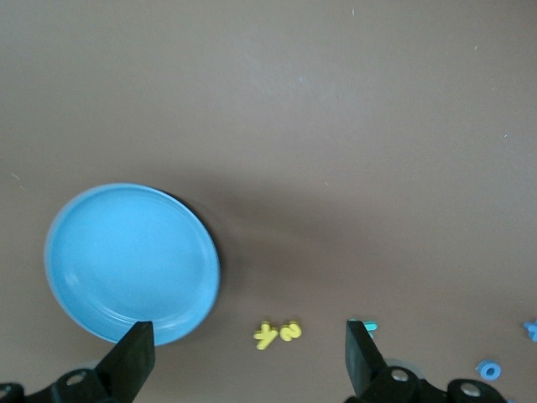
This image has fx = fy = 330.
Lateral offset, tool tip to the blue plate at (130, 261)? Left: 15.9 centimetres
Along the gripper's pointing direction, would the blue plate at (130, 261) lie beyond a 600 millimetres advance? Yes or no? No
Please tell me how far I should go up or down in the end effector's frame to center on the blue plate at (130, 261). Down: 2.5 centimetres
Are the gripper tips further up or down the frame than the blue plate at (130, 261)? Down
